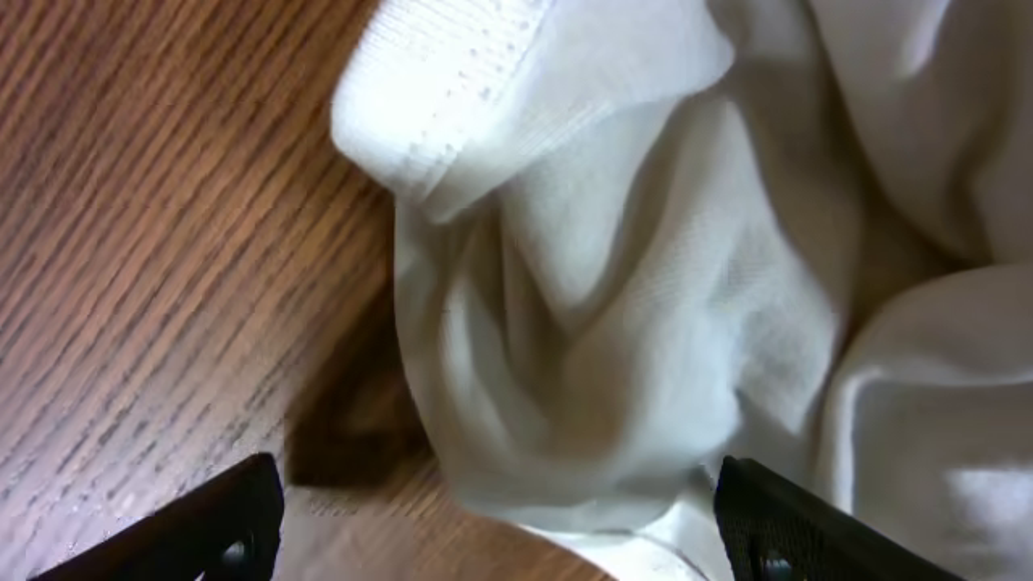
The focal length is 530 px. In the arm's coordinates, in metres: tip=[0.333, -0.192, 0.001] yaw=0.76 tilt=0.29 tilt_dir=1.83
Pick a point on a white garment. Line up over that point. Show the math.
White garment: at (657, 244)
Where the gripper would land: (510, 480)
Gap right in the image ~ 0.023 m
Gap up in the image ~ 0.043 m
Image right, in the arm's axes = (cos(yaw), sin(yaw)) = (cos(0.76), sin(0.76)) = (0.725, 0.689)
Image up, in the arm's axes = (-sin(yaw), cos(yaw)) = (-0.689, 0.725)
Move = gap right * image right + gap up * image up = 0.023 * (0.725, 0.689) + 0.043 * (-0.689, 0.725) = (-0.013, 0.047) m
Target = tip + move = (0.333, -0.192) + (-0.013, 0.047) = (0.320, -0.145) m
Length of the move = sqrt((-0.013)**2 + 0.047**2) = 0.049 m
Lined up before the move (within 0.02 m)? 0.049 >= 0.02, so no
